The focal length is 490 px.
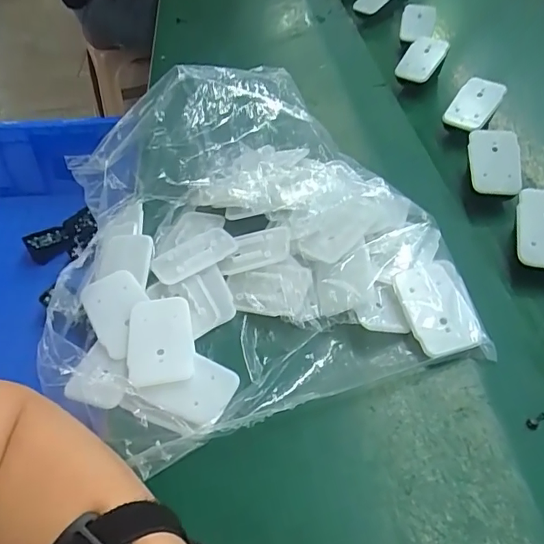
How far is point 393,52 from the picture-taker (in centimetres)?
66.6

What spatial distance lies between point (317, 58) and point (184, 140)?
0.28 metres

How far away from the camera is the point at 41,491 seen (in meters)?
0.24

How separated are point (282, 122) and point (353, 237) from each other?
0.12m

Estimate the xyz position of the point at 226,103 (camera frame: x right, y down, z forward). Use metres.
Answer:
(-0.039, -0.142, 0.412)

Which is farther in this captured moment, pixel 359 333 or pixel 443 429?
pixel 359 333

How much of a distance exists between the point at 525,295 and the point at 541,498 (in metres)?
0.16

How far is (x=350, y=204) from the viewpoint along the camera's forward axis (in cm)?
38.2

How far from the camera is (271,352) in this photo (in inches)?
13.66

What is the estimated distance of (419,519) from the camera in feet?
0.89

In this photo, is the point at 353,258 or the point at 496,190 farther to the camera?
the point at 496,190

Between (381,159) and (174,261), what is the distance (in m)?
0.27

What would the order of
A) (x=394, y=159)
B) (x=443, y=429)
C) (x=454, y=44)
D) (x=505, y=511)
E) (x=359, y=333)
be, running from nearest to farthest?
(x=505, y=511)
(x=443, y=429)
(x=359, y=333)
(x=394, y=159)
(x=454, y=44)

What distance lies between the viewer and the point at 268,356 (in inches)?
13.62

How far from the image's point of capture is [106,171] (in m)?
0.46

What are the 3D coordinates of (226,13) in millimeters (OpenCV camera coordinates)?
(-76, -427, 807)

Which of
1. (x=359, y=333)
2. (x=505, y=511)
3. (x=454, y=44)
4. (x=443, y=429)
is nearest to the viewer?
(x=505, y=511)

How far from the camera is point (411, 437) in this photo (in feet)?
0.98

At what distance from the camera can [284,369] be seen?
328mm

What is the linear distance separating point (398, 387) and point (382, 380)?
1.2cm

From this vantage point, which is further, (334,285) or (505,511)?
(334,285)

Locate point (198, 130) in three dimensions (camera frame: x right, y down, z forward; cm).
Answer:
(-6.1, -11.7, 40.6)

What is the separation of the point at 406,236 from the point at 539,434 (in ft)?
0.51
